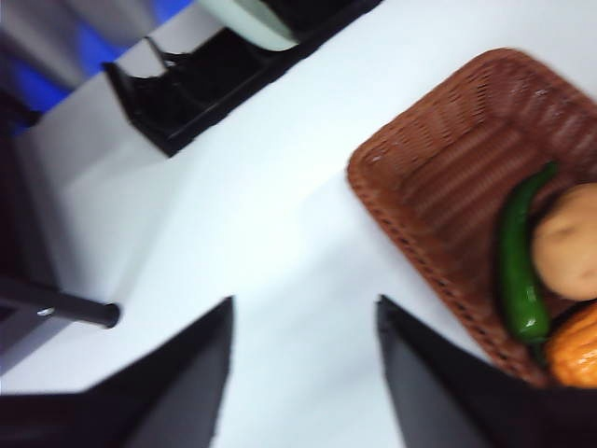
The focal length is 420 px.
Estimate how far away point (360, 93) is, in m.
0.497
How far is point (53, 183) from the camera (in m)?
0.594
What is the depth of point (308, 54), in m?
0.536
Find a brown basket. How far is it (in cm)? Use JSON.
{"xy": [434, 176], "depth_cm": 42.5}
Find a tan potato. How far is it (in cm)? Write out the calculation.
Position in the image: (564, 237)
Edge pixels: (564, 193), (564, 295)
Span in pixels = 295 - 193 = 102 px
Real span ≈ 7.8 cm
Distance = focal length × real span / span in pixels = 420 × 7.8 / 102 = 32.1 cm
